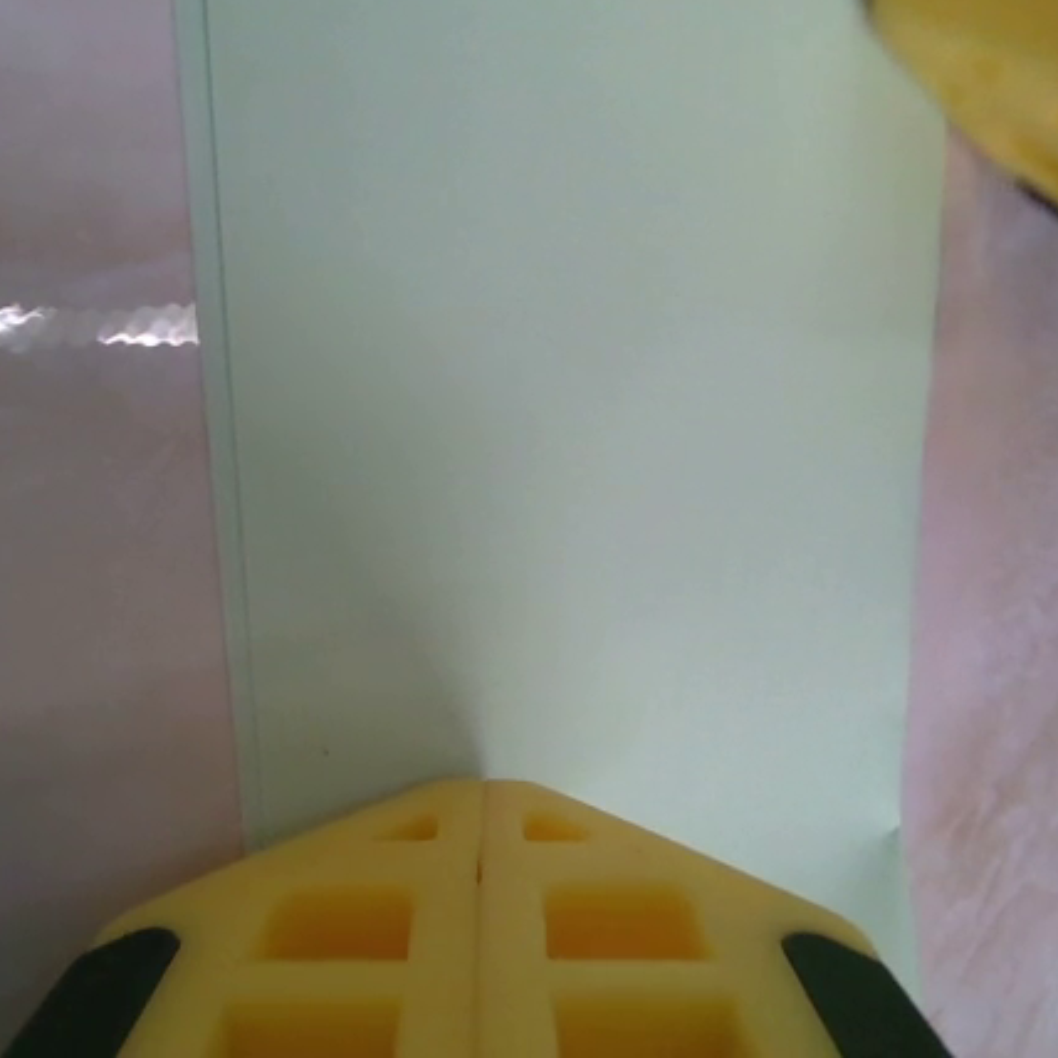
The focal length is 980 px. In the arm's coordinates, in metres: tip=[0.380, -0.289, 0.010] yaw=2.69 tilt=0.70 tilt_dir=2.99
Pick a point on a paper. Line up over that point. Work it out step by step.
Paper: pixel (562, 367)
Spot straight below the gripper: (479, 828)
Error right in the picture ≈ 0.006 m
Error up in the picture ≈ 0.044 m
Picture right, in the arm's axes = (cos(yaw), sin(yaw)) = (cos(2.69), sin(2.69)) = (-0.900, 0.436)
Picture up, in the arm's axes = (-sin(yaw), cos(yaw)) = (-0.436, -0.900)
Move = error right · picture right + error up · picture up = 0.006 · (-0.900, 0.436) + 0.044 · (-0.436, -0.900) = (-0.025, -0.037) m
Target = tip + move = (0.380, -0.289) + (-0.025, -0.037) = (0.355, -0.326) m
Length of the move = √((-0.025)² + (-0.037)²) = 0.045 m
Lined up before moving (within 0.02 m)? 0.045 ≥ 0.02, so no
